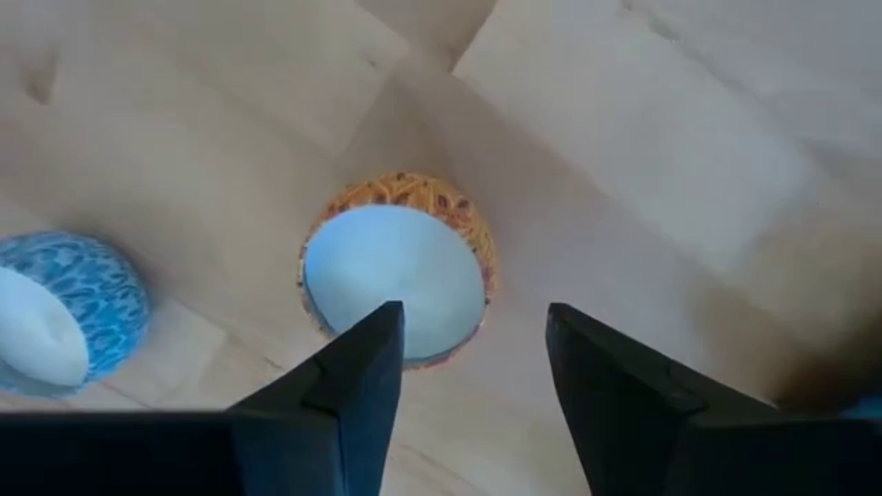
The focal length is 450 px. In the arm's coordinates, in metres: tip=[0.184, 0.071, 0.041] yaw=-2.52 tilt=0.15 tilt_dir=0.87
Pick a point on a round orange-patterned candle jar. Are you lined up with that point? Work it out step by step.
Round orange-patterned candle jar: pixel (400, 243)
Where the gripper would land: (486, 280)
Error right in the picture: about -0.025 m
Error up in the picture: about 0.011 m
Picture right, in the arm's axes = (cos(yaw), sin(yaw)) = (cos(-2.52), sin(-2.52)) = (-0.813, -0.582)
Picture up, in the arm's axes = (-sin(yaw), cos(yaw)) = (0.582, -0.813)
Move = error right * picture right + error up * picture up = -0.025 * (-0.813, -0.582) + 0.011 * (0.582, -0.813) = (0.027, 0.006) m
Goal = tip + move = (0.184, 0.071) + (0.027, 0.006) = (0.211, 0.077) m
Length of the move = sqrt(0.027^2 + 0.006^2) = 0.028 m
Lined up (within 0.02 m)? 0.028 >= 0.02, so no
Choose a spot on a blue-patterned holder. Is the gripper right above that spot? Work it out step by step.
Blue-patterned holder: pixel (65, 261)
Where the gripper would land: (486, 280)
Error right in the picture: about -0.148 m
Error up in the picture: about -0.006 m (as if seen from straight overhead; perspective puts the point's pixel above the landing spot)
Picture right, in the arm's axes = (cos(yaw), sin(yaw)) = (cos(-2.52), sin(-2.52)) = (-0.813, -0.582)
Picture up, in the arm's axes = (-sin(yaw), cos(yaw)) = (0.582, -0.813)
Move = error right * picture right + error up * picture up = -0.148 * (-0.813, -0.582) + (-0.006) * (0.582, -0.813) = (0.117, 0.091) m
Goal = tip + move = (0.184, 0.071) + (0.117, 0.091) = (0.301, 0.162) m
Length of the move = sqrt(0.117^2 + 0.091^2) = 0.148 m
Lined up (within 0.02 m)? 0.148 >= 0.02, so no
